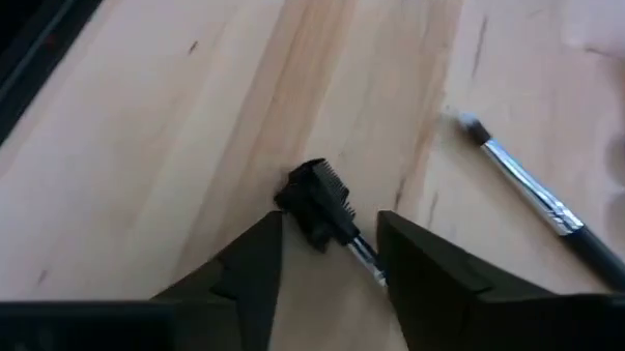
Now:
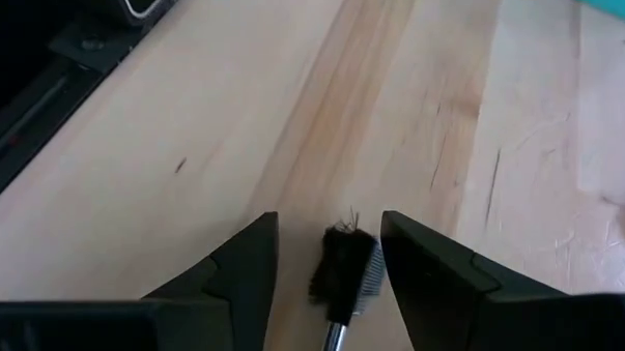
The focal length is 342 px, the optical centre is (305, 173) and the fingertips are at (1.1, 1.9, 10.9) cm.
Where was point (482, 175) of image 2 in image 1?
[470, 35]
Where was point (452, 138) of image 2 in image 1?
[439, 6]
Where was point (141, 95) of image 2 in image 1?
out of view
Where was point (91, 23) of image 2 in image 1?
out of view
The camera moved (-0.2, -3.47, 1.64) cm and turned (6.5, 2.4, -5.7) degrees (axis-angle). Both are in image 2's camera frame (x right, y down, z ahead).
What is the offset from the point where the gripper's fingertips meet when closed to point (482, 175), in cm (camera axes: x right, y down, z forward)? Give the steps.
Same point in image 1: (470, 35)
Lens distortion: small
With the camera's turn undone = (470, 35) rotated by (-6.5, -2.4, 5.7) degrees = (458, 96)
Shift in y = 96 - 175 = -79 px
Pixels from centre = 96 - 173 = -77 px
Depth = (focal length * move down - pixels from centre * move ahead) / shift = (342 * (-3.47) - (-77) * 1.64) / (-79) = (-1186.74 - (-126.28)) / (-79) = -1060.46 / (-79) = 13.4 cm
Right of the camera = (x - centre x) * depth / focal length = (482 - 305) * 13.4 / 342 = 6.9 cm
Down from the camera = (y - centre y) * depth / focal length = (175 - 173) * 13.4 / 342 = 0.1 cm
Offset = (right, down, depth) - fingertips = (6.9, 0.1, 13.4) - (1.1, 1.9, 10.9) = (5.8, -1.8, 2.5) cm
Would the fingertips close on that exact spot? no
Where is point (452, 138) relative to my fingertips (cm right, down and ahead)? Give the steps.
Same point in image 1: (439, 6)
Lens distortion: small
With the camera's turn undone = (439, 6) rotated by (-6.5, -2.4, 5.7) degrees = (430, 66)
Shift in y = 66 - 138 = -72 px
Pixels from centre = 66 - 173 = -107 px
Depth = (focal length * move down - pixels from centre * move ahead) / shift = (342 * (-3.47) - (-107) * 1.64) / (-72) = (-1186.74 - (-175.48)) / (-72) = -1011.26 / (-72) = 14.0 cm
Right of the camera = (x - centre x) * depth / focal length = (452 - 305) * 14.0 / 342 = 6.0 cm
Down from the camera = (y - centre y) * depth / focal length = (138 - 173) * 14.0 / 342 = -1.4 cm
Offset = (right, down, depth) - fingertips = (6.0, -1.4, 14.0) - (1.1, 1.9, 10.9) = (4.9, -3.3, 3.1) cm
Would the fingertips close on that exact spot? no
